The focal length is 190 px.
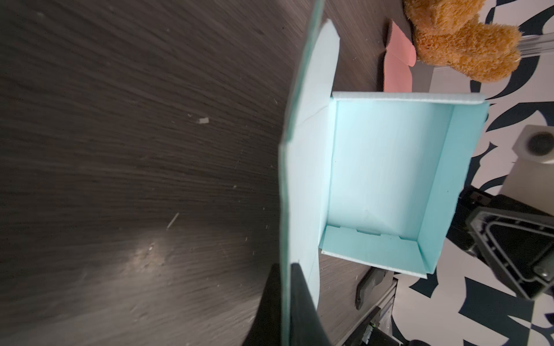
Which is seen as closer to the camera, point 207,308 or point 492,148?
point 207,308

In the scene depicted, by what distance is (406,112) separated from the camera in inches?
7.42

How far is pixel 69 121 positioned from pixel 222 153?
2.71 inches

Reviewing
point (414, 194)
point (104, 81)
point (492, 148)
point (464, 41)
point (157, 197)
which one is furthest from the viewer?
point (492, 148)

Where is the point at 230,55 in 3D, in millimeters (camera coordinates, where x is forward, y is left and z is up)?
(124, 34, 66)

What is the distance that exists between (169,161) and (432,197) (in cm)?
23.5

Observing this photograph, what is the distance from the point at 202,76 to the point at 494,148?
808 millimetres

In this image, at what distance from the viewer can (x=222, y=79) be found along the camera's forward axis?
12.2 cm

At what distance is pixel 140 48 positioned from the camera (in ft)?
0.298

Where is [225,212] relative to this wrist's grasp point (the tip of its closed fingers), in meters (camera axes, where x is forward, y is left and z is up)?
(0.043, 0.040, 0.020)

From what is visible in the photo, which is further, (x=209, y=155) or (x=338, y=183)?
(x=338, y=183)

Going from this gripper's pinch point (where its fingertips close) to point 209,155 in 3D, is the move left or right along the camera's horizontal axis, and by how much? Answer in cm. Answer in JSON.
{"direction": "left", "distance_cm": 4.7}

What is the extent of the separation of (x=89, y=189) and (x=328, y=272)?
10.69 inches

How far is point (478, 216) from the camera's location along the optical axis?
5.94 inches

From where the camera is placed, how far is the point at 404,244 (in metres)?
0.214

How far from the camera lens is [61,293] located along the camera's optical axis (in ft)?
0.274

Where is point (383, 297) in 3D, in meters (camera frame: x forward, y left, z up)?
(0.547, -0.281, -0.350)

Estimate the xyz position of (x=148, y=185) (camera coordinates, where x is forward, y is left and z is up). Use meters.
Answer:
(0.101, 0.071, -0.010)

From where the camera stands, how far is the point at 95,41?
0.262ft

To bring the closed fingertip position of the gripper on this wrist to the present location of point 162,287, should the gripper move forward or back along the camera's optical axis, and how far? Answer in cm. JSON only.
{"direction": "forward", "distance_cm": 1.9}

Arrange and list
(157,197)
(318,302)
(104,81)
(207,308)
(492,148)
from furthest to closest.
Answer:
1. (492,148)
2. (318,302)
3. (207,308)
4. (157,197)
5. (104,81)

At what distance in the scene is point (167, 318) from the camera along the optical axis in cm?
11.8

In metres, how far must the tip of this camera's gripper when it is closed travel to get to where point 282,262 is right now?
0.014

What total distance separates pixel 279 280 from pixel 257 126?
0.100 meters

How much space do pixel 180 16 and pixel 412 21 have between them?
416 millimetres

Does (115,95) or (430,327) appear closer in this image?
(115,95)

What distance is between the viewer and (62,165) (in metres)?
0.078
